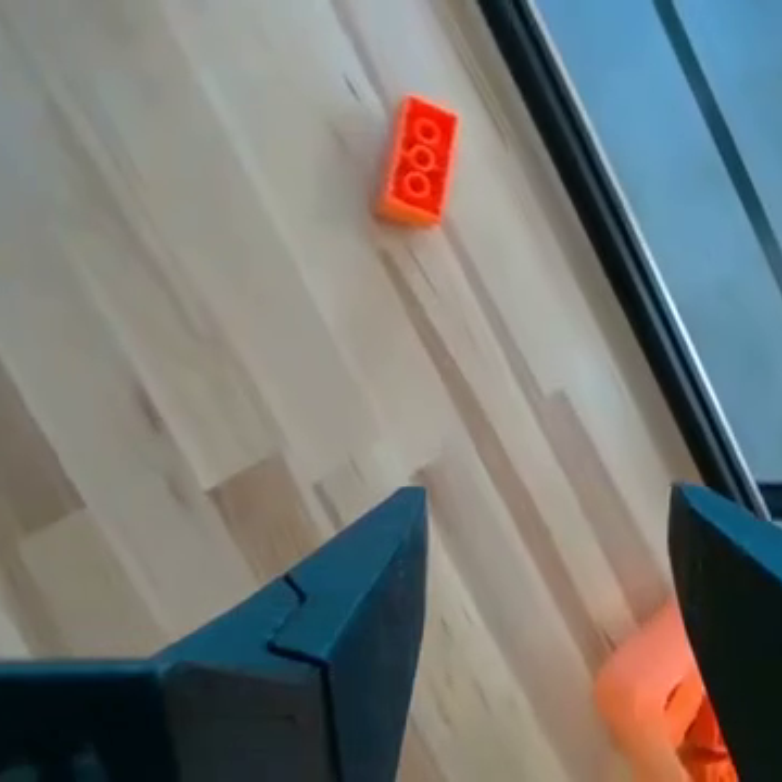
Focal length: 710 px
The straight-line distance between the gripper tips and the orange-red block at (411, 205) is 12in.
